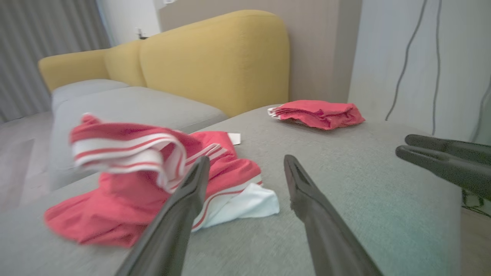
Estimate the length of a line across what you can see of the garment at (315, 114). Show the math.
Real span: about 21.2 cm
Edge pixels: (267, 110), (364, 119)
Apparent span = sqrt((364 - 267)^2 + (119 - 110)^2) = 97 px
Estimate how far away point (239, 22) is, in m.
0.652
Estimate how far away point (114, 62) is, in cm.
184.6
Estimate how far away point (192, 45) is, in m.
0.838
